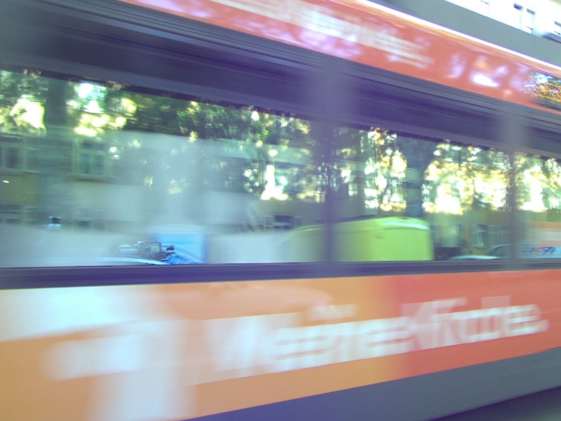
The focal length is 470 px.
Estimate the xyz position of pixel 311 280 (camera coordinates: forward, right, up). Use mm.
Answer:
(2691, 177, -394)

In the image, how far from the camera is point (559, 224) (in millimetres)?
4072

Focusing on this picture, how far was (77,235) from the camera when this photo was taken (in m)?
2.09

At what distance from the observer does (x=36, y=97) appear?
6.60 ft

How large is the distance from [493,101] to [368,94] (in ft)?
3.81

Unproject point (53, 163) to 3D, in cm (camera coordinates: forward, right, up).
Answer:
(200, -97, 19)

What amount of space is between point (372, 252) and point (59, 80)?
6.39ft

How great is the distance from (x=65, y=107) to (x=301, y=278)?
1.46 m

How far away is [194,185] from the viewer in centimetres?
236

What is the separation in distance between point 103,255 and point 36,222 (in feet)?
1.02

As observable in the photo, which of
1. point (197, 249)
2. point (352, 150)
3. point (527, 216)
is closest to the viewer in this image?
point (197, 249)

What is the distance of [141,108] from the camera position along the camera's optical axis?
218 cm

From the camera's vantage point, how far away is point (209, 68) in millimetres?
2483

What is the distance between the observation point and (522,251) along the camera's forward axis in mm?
3739

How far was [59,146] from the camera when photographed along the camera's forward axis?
6.81 ft

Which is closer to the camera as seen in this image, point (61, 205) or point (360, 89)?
point (61, 205)

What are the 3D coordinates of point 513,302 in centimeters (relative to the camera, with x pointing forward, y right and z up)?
(368, 185, -70)

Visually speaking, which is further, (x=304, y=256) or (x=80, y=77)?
(x=304, y=256)

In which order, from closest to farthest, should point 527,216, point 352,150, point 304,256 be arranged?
point 304,256 → point 352,150 → point 527,216

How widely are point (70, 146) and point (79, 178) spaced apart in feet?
0.47

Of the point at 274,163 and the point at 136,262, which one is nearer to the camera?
the point at 136,262

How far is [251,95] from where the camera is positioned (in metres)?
2.49

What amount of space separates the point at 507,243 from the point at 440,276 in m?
0.82
